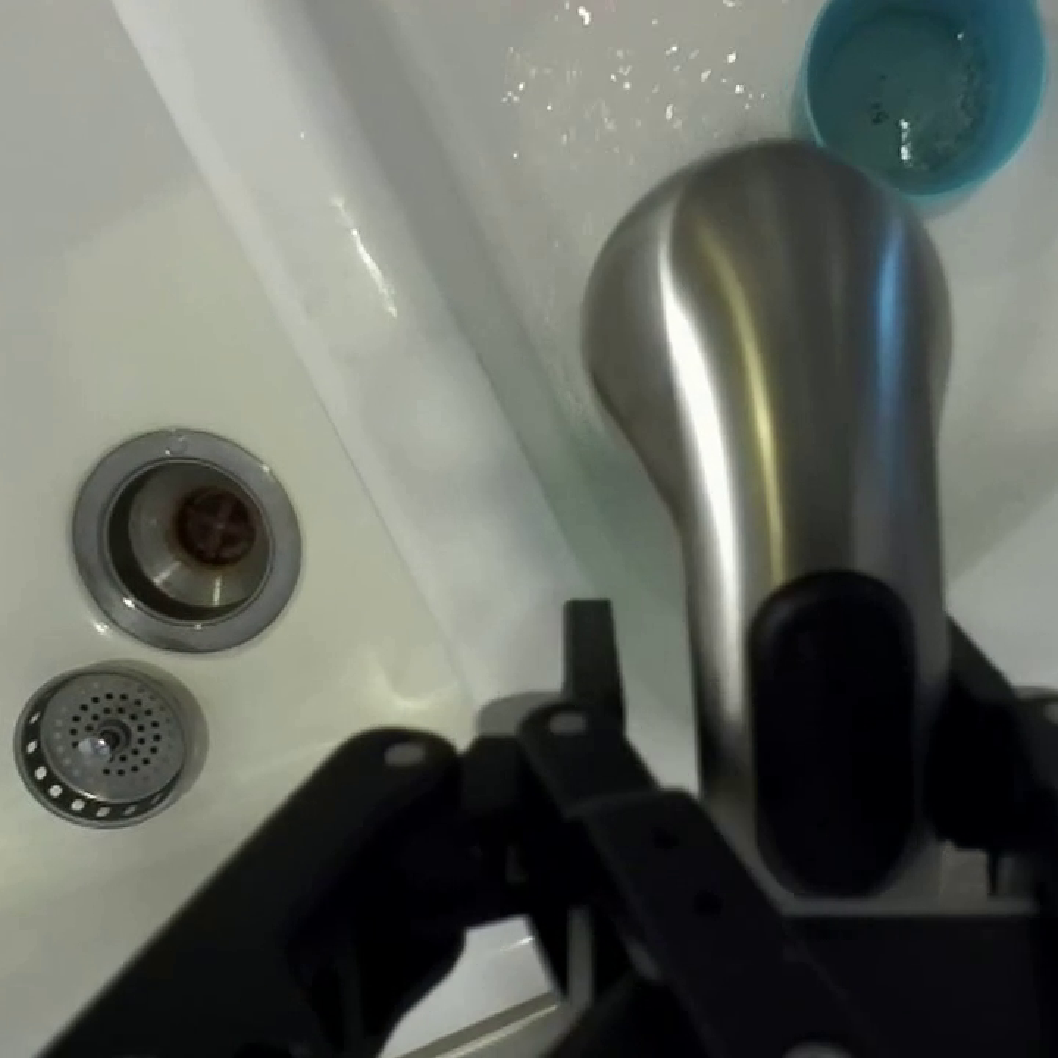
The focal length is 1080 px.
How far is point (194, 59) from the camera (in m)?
0.330
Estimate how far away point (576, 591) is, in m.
0.367
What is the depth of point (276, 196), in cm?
33.8
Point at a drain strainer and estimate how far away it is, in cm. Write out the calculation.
Pixel: (99, 747)
Opposite edges: (15, 746), (187, 746)
Apparent span = 187 - 15 = 172 px
Real span ≈ 8.1 cm
Depth = focal length · real span / apparent span = 1080 · 8.1 / 172 = 50.9 cm
